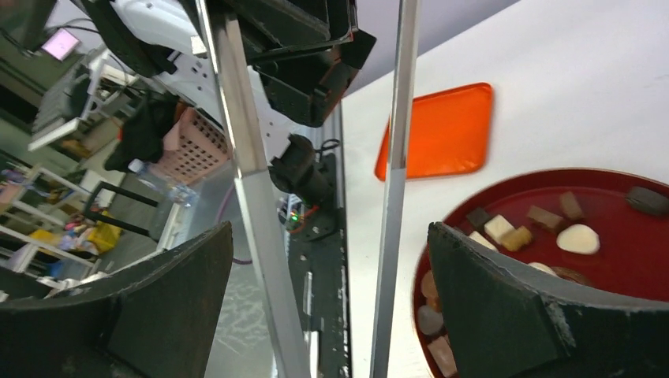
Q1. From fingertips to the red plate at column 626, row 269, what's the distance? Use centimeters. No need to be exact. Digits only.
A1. 34

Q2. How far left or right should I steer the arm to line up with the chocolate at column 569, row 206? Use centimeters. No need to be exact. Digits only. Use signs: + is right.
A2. 26

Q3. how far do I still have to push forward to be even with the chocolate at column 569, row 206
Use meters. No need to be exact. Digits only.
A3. 0.14

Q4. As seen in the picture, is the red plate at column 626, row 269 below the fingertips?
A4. yes

